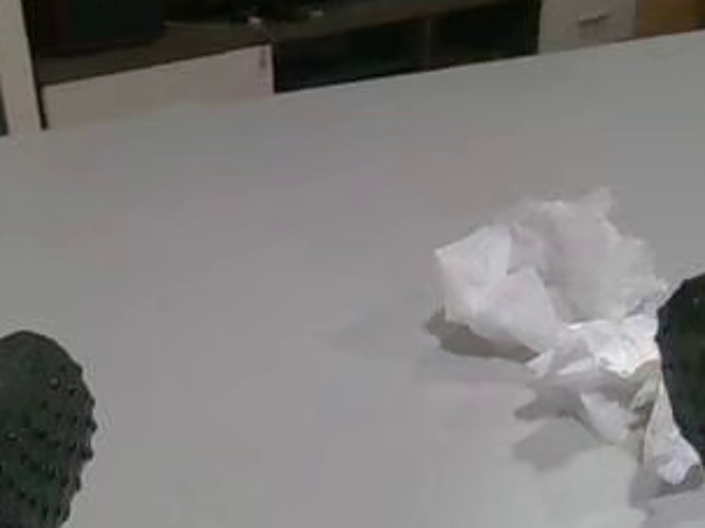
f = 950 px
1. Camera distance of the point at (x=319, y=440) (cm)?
Approximately 33.2 cm.
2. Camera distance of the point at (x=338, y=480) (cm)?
Approximately 31.1 cm.
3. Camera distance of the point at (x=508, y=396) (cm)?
Approximately 35.8 cm.
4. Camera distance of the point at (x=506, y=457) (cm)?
Approximately 32.1 cm.
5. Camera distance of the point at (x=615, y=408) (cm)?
Approximately 33.0 cm.
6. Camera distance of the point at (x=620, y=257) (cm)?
Approximately 39.4 cm.
